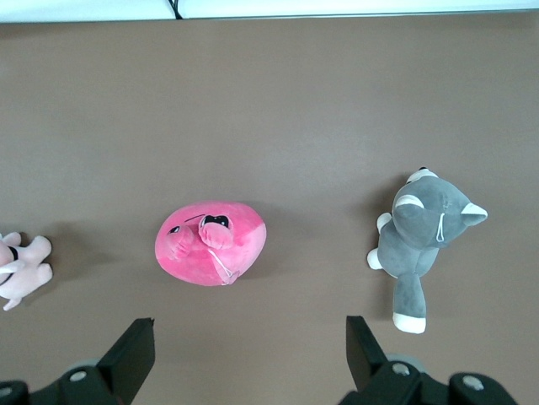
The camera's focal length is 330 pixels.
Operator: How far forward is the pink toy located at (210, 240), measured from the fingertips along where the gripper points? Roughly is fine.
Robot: approximately 0.30 m
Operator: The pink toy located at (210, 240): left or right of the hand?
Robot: left
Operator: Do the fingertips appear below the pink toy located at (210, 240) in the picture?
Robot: yes
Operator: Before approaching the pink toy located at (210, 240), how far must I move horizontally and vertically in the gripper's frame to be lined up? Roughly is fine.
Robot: left 0.07 m; down 0.03 m
